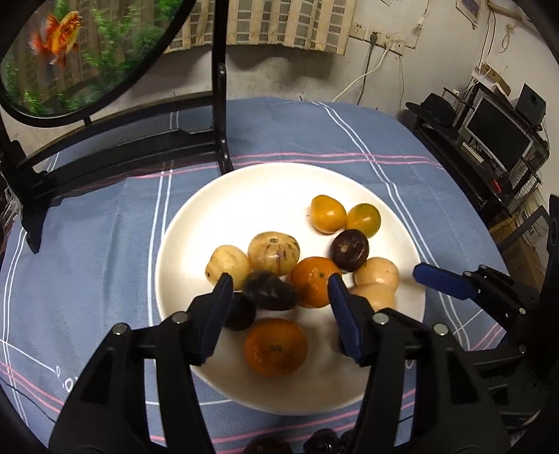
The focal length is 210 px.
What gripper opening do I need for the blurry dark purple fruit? About 3 centimetres.
